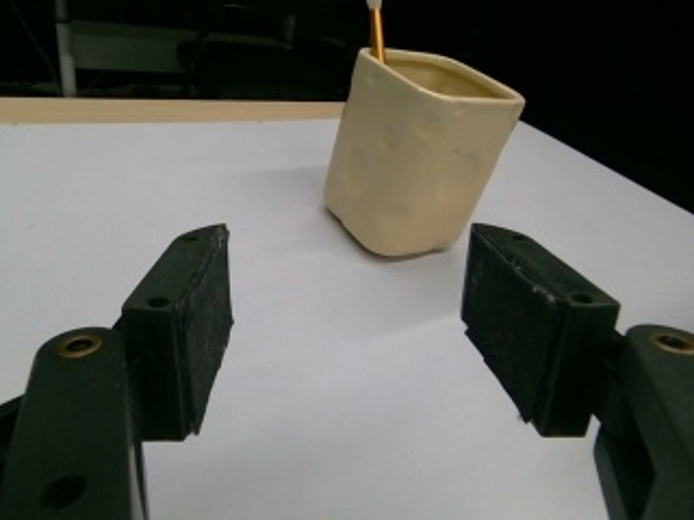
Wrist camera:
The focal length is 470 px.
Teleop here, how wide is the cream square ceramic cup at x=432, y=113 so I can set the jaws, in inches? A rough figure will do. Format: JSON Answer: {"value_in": 4}
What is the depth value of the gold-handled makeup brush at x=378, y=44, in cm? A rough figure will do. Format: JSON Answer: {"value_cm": 28}
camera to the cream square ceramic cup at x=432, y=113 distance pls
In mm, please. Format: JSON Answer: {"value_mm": 240}
